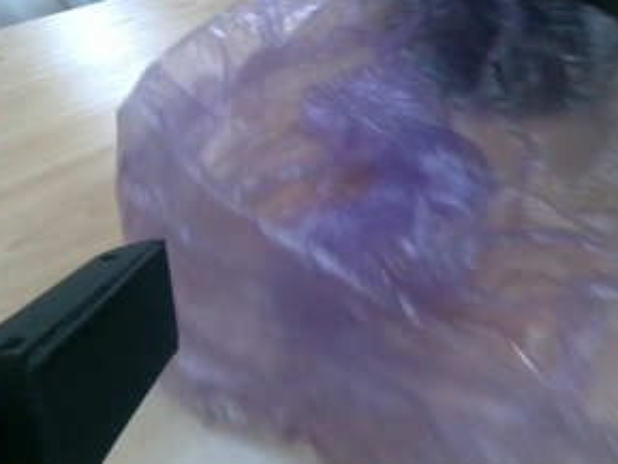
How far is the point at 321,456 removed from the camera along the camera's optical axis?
0.591ft

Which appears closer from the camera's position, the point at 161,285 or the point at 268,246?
the point at 161,285

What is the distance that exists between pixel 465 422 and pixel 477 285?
0.217ft

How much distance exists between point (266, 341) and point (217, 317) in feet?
0.084

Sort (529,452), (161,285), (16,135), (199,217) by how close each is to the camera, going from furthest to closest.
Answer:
(16,135), (199,217), (529,452), (161,285)

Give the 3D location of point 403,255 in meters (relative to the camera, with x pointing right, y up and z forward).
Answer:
(0.047, -0.012, 0.226)

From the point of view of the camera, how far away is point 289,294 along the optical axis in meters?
0.219

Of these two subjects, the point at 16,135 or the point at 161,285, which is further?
the point at 16,135

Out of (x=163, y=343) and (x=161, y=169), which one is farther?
(x=161, y=169)

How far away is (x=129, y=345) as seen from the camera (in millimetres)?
75

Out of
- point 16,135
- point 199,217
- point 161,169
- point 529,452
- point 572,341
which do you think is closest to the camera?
point 529,452

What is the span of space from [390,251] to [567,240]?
9.9cm

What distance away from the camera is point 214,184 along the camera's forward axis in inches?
9.92

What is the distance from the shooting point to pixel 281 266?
0.737 feet

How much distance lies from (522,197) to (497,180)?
1.8 cm

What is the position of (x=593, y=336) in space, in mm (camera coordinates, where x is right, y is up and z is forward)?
(133, -49, 203)

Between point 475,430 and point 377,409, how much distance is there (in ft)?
0.135

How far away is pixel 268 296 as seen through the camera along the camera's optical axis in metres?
0.220

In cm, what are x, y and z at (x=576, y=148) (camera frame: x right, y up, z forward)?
(16.9, 5.3, 27.6)

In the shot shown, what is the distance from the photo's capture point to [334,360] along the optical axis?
0.203 metres

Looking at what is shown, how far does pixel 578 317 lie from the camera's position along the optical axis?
209mm

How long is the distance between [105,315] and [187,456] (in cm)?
13.7

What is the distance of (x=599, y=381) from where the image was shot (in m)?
0.191
